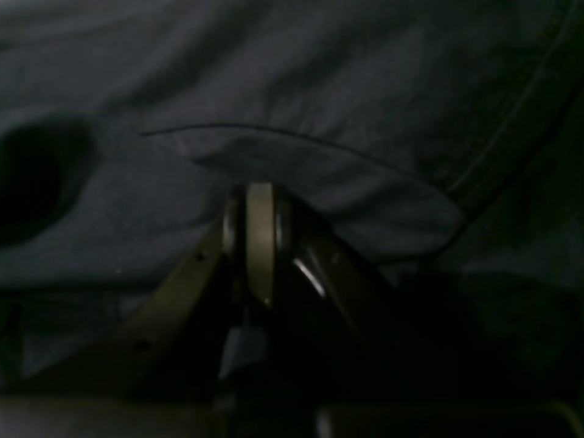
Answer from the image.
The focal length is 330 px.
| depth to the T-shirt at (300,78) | 117 mm. |
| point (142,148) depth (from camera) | 129 mm. |
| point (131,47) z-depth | 135 mm. |
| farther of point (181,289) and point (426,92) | Point (426,92). |
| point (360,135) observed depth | 110 mm. |
